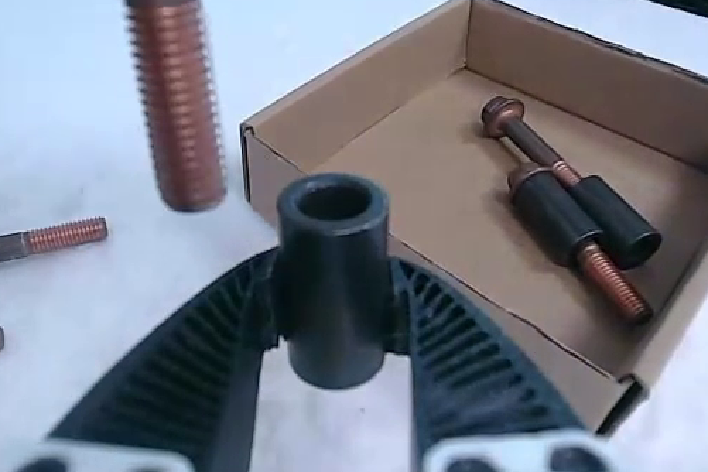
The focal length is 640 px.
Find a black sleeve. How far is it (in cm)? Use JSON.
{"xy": [332, 281], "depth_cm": 11.4}
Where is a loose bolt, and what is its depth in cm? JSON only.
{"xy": [2, 246], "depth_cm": 23.2}
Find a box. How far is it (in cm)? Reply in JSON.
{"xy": [485, 31], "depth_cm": 32.3}
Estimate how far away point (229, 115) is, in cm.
31.1
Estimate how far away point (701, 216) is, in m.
0.26
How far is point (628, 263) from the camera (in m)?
0.24
